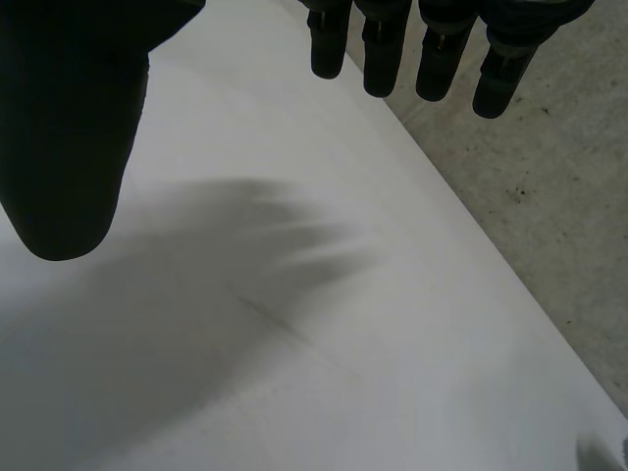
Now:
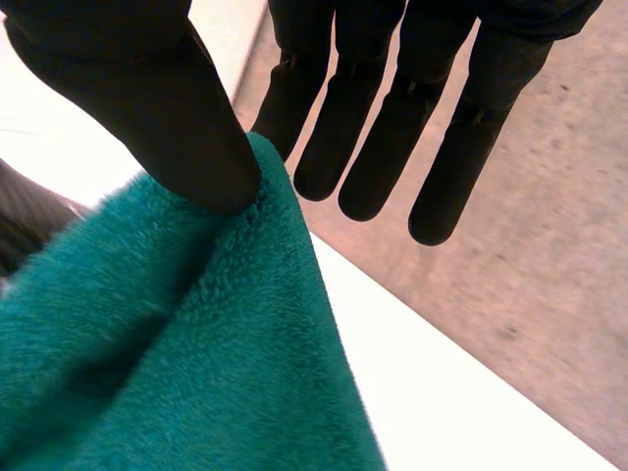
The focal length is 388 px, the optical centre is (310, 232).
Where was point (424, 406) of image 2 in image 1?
[421, 214]
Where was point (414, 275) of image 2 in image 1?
[438, 113]
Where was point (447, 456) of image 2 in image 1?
[436, 256]
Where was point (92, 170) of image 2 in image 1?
out of view
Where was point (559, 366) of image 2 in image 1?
[556, 237]
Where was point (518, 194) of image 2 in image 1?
[602, 37]
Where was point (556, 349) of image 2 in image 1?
[561, 220]
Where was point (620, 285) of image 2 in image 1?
out of view
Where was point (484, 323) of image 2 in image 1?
[495, 179]
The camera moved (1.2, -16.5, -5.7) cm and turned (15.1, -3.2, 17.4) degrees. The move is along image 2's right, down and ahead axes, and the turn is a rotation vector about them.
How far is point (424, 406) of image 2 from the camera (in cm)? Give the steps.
In image 1: (421, 214)
Lens distortion: small
Corrected for the turn = (421, 214) rotated by (-15.1, 3.2, -17.4) degrees = (451, 279)
Disparity in y = 279 − 406 = -127 px
Pixels from centre = 279 − 232 = 47 px
Depth = (focal length × move down − pixels from centre × move ahead) / disparity = (388 × (-16.5) − 47 × (-5.7)) / (-127) = (-6402 − (-267.9)) / (-127) = -6134.1 / (-127) = 48.3 cm
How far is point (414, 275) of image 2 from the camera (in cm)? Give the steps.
In image 1: (438, 113)
Lens distortion: small
Corrected for the turn = (438, 113) rotated by (-15.1, 3.2, -17.4) degrees = (429, 182)
Disparity in y = 182 − 275 = -93 px
Pixels from centre = 182 − 232 = -50 px
Depth = (focal length × move down − pixels from centre × move ahead) / disparity = (388 × (-16.5) − (-50) × (-5.7)) / (-93) = (-6402 − 285) / (-93) = -6687 / (-93) = 71.9 cm
